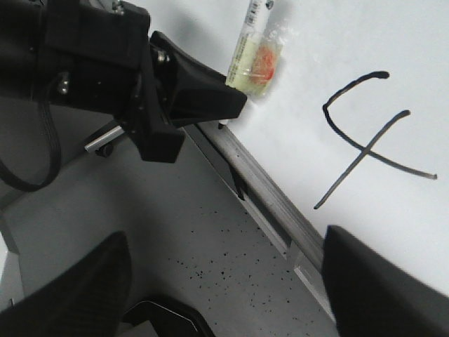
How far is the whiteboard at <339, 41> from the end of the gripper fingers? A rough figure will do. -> 7 inches.
